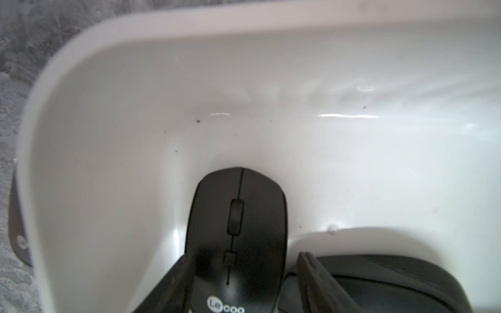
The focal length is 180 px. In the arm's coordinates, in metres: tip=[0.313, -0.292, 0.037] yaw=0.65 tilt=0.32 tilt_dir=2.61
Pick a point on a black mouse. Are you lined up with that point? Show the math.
Black mouse: pixel (237, 223)
Where the gripper would land: (246, 259)
Gap right in the picture ~ -0.003 m
Gap up in the picture ~ 0.020 m
Picture right, in the arm's axes = (cos(yaw), sin(yaw)) = (cos(0.65), sin(0.65)) = (0.796, 0.605)
Picture up, in the arm's axes = (-sin(yaw), cos(yaw)) = (-0.605, 0.796)
Move = gap right * picture right + gap up * picture up = -0.003 * (0.796, 0.605) + 0.020 * (-0.605, 0.796) = (-0.014, 0.014) m
Target = tip + move = (0.313, -0.292) + (-0.014, 0.014) = (0.299, -0.278) m
Length of the move = sqrt((-0.014)**2 + 0.014**2) = 0.01980 m
Lined up (within 0.02 m)? 0.01980 < 0.02, so yes
